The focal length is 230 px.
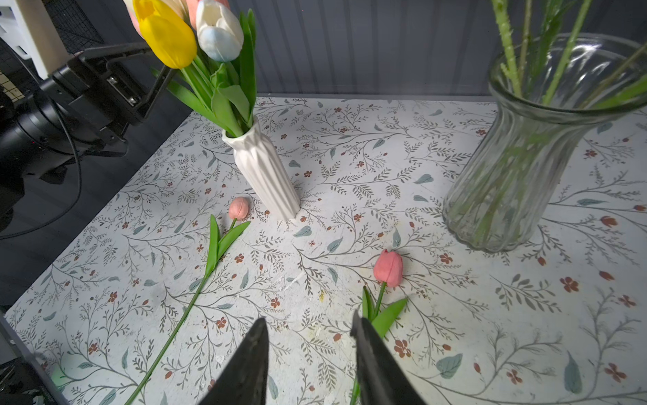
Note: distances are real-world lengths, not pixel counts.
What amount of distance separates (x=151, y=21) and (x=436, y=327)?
38.5 centimetres

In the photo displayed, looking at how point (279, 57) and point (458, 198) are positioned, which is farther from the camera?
point (279, 57)

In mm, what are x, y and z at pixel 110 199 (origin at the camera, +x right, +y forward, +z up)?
(-590, 616, 9)

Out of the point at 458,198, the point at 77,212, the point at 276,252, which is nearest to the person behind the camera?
the point at 458,198

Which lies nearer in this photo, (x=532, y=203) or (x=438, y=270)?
(x=532, y=203)

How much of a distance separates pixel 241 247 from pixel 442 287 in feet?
1.061

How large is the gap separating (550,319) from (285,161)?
1.530 feet

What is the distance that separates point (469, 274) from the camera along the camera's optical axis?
1.026 feet

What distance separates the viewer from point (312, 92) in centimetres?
64.6

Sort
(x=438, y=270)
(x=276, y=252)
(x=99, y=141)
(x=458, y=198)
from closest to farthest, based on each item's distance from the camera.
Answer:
(x=99, y=141) < (x=458, y=198) < (x=438, y=270) < (x=276, y=252)

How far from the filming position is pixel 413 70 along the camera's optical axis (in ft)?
1.658

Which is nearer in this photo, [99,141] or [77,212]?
[99,141]

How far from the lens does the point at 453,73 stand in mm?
481

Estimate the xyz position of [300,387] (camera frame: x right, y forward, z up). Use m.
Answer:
(-0.028, 0.287, -0.212)

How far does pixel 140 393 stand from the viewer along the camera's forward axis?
0.321 metres

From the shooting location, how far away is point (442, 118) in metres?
0.476

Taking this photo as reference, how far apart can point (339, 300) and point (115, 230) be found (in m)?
0.544

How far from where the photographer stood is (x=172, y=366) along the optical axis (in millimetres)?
332

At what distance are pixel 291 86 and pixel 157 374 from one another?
65.2 centimetres

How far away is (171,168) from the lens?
1.972ft

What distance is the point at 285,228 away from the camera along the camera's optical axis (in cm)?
41.7

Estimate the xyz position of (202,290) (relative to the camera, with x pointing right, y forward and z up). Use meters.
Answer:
(-0.206, 0.387, -0.139)

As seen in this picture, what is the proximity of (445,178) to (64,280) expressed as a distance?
30.80 inches
